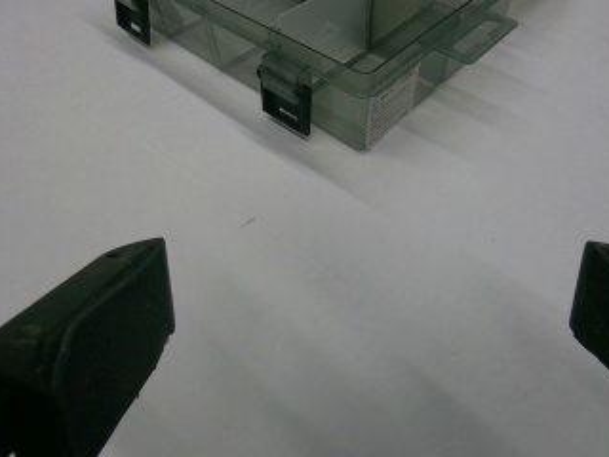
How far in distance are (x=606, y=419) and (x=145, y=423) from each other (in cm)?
13.6

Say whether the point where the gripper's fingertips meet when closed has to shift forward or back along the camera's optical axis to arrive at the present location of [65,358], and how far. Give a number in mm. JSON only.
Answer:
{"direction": "back", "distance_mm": 54}

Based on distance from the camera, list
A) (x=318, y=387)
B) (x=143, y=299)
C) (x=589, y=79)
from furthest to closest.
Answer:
1. (x=589, y=79)
2. (x=318, y=387)
3. (x=143, y=299)

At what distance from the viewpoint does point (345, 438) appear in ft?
0.386

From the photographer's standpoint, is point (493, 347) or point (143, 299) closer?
point (143, 299)

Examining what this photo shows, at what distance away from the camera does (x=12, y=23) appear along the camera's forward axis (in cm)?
26.3

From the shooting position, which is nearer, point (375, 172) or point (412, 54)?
point (412, 54)

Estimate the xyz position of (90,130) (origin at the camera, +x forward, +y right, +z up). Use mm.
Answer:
(202, -100, 46)

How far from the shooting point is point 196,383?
13.0 centimetres

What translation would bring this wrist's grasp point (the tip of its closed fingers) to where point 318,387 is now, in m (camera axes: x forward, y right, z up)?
(0.015, -0.013, -0.042)

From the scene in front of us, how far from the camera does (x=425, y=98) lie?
0.657 ft

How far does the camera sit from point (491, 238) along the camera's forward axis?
15.3cm

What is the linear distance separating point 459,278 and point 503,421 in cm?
4.8

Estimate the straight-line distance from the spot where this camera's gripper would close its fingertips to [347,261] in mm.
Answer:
40

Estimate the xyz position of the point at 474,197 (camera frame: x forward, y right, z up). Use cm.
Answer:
(16.5, 7.0, 1.3)

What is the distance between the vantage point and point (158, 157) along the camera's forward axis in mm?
189

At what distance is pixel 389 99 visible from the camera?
16.6cm

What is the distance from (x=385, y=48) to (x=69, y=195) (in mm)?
165

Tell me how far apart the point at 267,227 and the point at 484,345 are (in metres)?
0.088

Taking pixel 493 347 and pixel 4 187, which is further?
pixel 4 187

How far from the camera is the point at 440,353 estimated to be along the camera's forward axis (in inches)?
5.11

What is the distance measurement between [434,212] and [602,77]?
134 millimetres

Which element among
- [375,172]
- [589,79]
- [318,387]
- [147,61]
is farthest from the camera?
[147,61]

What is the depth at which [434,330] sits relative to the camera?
0.134m

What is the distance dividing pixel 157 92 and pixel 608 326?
0.213 metres

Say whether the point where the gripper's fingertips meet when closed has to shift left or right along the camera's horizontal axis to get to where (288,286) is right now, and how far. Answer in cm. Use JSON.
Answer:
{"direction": "left", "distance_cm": 2.3}

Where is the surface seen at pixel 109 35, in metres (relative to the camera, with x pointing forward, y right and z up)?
(0.251, -0.114, 0.114)
